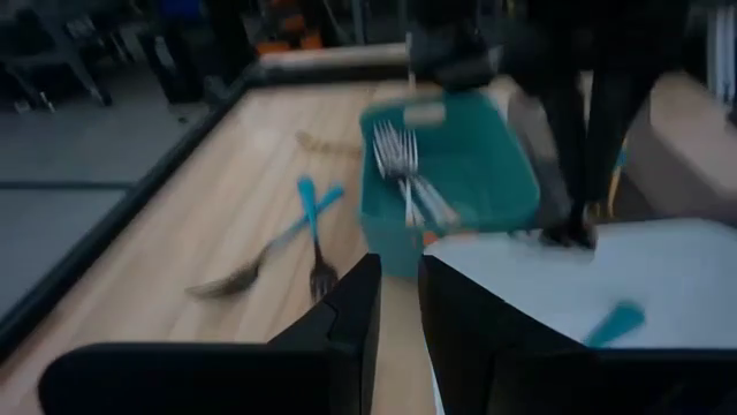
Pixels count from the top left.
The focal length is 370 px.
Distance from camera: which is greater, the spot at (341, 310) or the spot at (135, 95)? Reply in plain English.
The spot at (135, 95) lies farther out.
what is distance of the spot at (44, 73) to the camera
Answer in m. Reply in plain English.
3.19 metres.
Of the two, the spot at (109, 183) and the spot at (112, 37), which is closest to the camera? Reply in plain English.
Looks like the spot at (109, 183).
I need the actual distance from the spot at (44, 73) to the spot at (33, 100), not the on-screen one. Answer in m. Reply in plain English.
Around 0.26 metres, point to point.
